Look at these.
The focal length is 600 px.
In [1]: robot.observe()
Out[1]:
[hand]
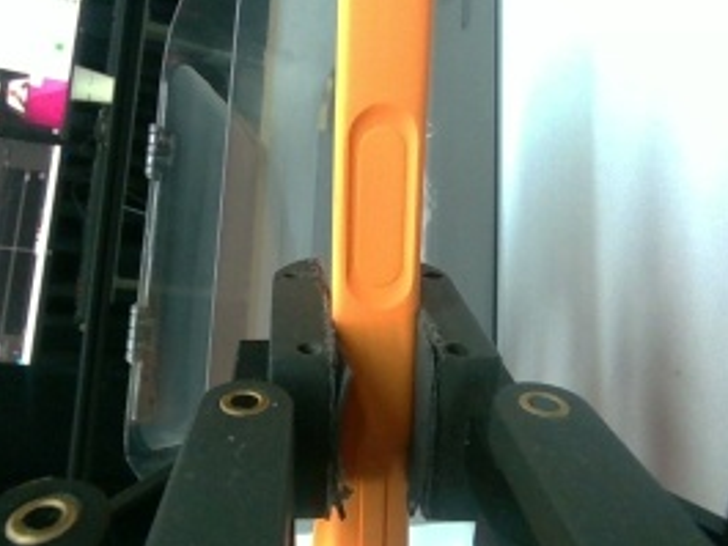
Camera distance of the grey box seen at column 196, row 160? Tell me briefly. Maybe 339mm.
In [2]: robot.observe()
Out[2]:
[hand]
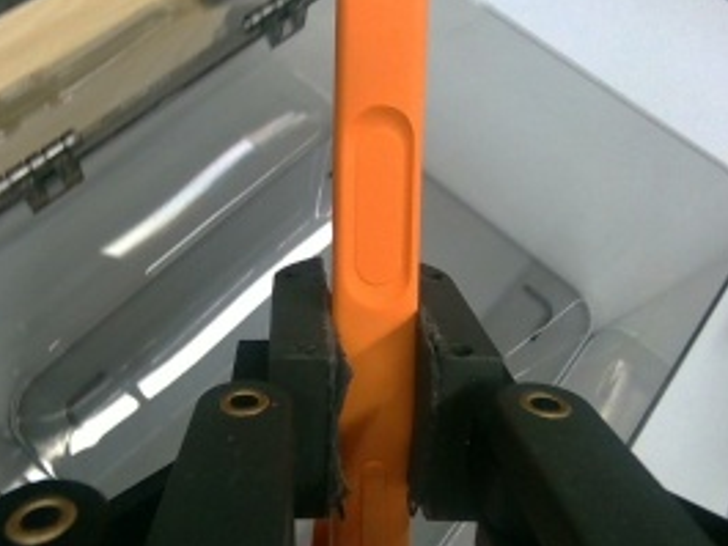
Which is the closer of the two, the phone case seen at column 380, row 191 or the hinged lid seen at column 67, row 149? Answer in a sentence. The phone case sits closer.
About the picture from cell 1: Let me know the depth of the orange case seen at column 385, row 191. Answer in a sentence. I'd estimate 86mm.
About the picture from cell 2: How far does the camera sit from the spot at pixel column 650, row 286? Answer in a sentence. It's roughly 276mm from the lens.
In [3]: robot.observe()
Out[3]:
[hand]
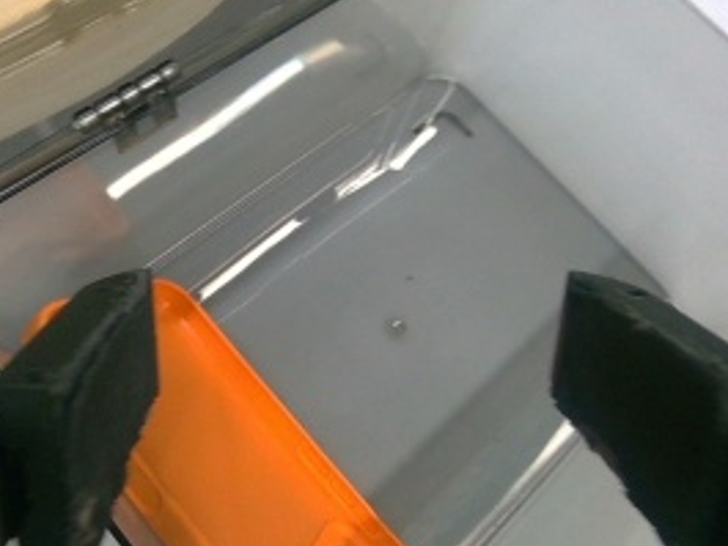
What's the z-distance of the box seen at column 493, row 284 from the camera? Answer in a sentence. It's roughly 267mm from the lens.
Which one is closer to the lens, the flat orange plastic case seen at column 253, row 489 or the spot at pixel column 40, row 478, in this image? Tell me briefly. The spot at pixel column 40, row 478, I think.
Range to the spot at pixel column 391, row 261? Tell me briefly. Estimated at 258mm.
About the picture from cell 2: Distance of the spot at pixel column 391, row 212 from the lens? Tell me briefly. Maybe 87mm.
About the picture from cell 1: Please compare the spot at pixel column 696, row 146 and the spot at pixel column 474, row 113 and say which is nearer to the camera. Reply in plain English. The spot at pixel column 696, row 146, by the look of it.
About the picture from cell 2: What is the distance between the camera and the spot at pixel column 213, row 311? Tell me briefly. Estimated at 260mm.
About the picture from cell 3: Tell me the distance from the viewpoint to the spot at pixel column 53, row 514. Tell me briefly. Roughly 65mm from the viewpoint.
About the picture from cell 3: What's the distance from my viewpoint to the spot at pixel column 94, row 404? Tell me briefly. Looks like 70mm.
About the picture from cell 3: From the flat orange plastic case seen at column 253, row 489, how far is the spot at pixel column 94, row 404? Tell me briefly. Somewhere around 156mm.
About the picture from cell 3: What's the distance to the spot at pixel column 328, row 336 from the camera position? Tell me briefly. Maybe 241mm.
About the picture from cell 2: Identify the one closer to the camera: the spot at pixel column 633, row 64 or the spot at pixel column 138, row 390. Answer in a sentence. The spot at pixel column 138, row 390 is the nearer one.
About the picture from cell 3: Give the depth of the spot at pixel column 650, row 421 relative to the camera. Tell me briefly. Roughly 81mm from the viewpoint.
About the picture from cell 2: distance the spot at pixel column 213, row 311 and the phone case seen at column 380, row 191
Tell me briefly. ~189mm
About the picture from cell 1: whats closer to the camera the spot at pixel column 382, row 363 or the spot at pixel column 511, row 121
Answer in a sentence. The spot at pixel column 382, row 363 is the nearer one.
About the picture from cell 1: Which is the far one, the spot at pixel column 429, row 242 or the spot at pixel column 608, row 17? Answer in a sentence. The spot at pixel column 429, row 242, it's more distant.
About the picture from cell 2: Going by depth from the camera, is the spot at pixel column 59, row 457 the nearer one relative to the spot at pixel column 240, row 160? Yes.
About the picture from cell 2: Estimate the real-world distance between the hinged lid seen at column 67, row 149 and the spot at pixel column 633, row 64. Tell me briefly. Looks like 349mm.
